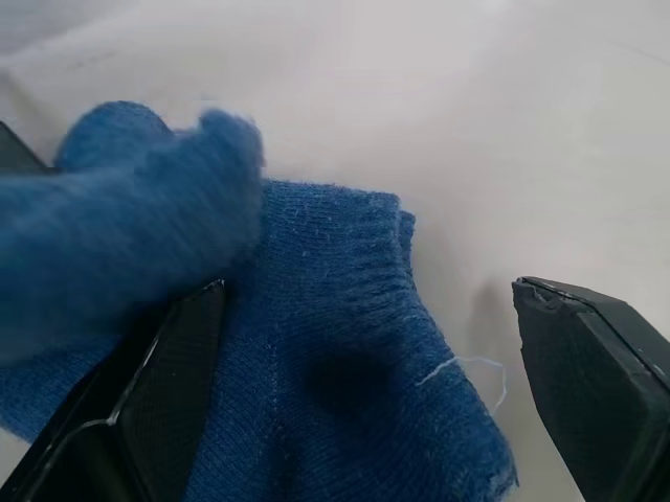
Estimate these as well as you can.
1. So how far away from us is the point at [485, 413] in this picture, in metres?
0.077 m
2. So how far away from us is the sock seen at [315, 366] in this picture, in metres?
0.090 m
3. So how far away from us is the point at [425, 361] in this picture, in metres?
0.083 m
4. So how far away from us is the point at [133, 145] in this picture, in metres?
0.086 m
